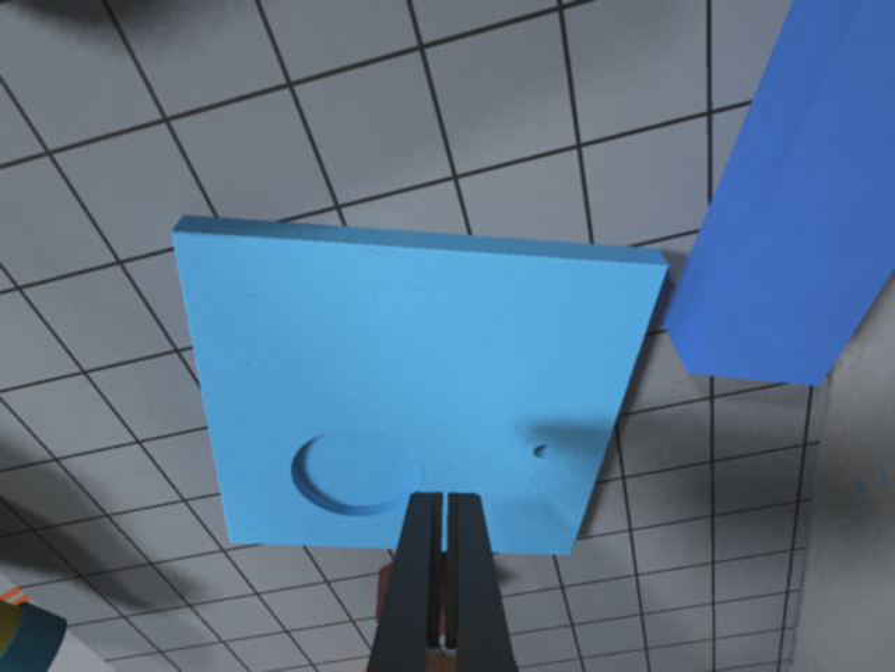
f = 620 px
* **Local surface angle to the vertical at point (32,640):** 1 deg
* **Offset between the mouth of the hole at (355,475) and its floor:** 4 mm
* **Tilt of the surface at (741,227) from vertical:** 0 deg
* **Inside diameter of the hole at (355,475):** 36 mm
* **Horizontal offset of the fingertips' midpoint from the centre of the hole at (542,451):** 32 mm
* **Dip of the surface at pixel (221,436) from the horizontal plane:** 0 deg
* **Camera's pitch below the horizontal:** 54 deg
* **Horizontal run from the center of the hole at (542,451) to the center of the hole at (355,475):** 52 mm
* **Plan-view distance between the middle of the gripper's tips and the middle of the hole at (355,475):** 35 mm
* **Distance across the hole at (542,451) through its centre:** 5 mm
